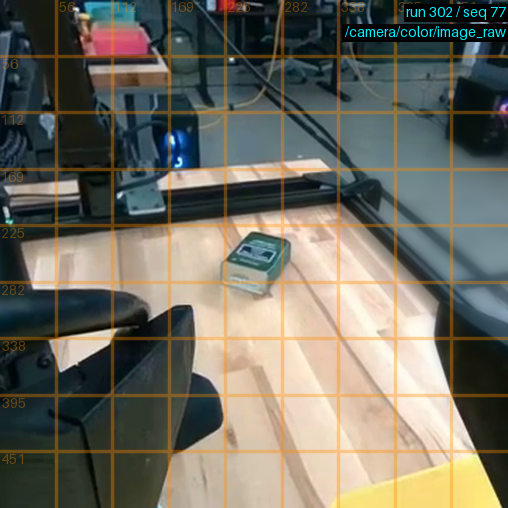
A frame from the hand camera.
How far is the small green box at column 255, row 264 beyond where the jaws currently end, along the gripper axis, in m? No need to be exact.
Around 0.40 metres to go.
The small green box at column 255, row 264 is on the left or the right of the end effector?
Left, judging by the image.
